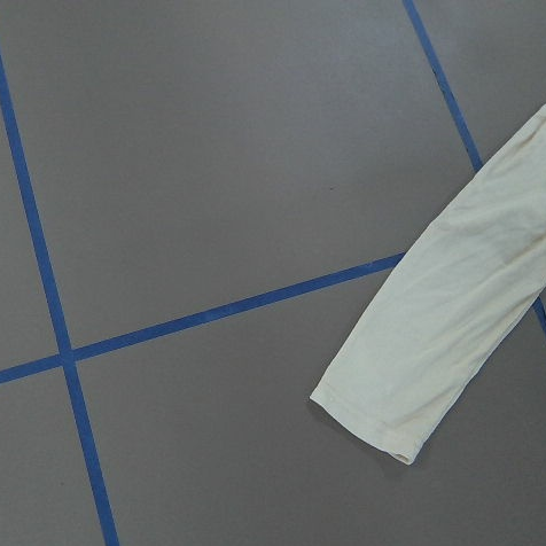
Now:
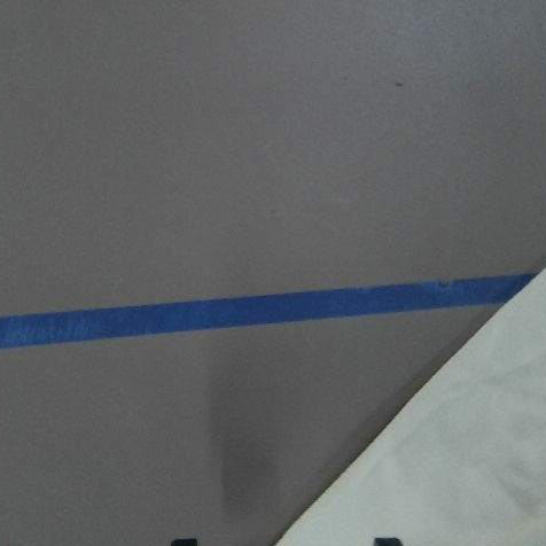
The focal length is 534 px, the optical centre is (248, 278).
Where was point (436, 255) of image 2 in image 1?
[362, 253]
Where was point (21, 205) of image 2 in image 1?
[198, 270]
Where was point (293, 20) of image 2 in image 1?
[283, 174]
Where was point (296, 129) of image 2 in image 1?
[294, 216]
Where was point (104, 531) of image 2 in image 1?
[258, 383]
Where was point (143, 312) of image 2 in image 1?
[252, 300]
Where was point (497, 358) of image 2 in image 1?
[397, 289]
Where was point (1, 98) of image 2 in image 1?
[182, 232]
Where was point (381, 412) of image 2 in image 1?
[354, 319]
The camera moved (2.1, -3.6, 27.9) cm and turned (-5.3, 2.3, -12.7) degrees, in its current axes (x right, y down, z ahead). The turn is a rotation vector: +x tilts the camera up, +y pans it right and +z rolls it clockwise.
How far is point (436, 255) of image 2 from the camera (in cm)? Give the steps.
Same point in image 1: (362, 253)
Lens distortion: small
Corrected for the turn = (362, 253) rotated by (5.3, -2.3, 12.7) degrees = (349, 227)
Disparity in x = 349 − 436 = -87 px
Pixels from centre = 349 − 248 = 101 px
Depth = (focal length × move right − pixels from centre × move ahead) / disparity = (534 × 2.1 − 101 × 27.9) / (-87) = (1121.4 − 2817.9) / (-87) = -1696.5 / (-87) = 19.5 cm
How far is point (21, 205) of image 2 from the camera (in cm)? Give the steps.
Same point in image 1: (198, 270)
Lens distortion: small
Corrected for the turn = (198, 270) rotated by (5.3, -2.3, 12.7) degrees = (185, 207)
Disparity in x = 185 − 21 = 164 px
Pixels from centre = 185 − 248 = -63 px
Depth = (focal length × move right − pixels from centre × move ahead) / disparity = (534 × 2.1 − (-63) × 27.9) / 164 = (1121.4 − (-1757.7)) / 164 = 2879.1 / 164 = 17.6 cm
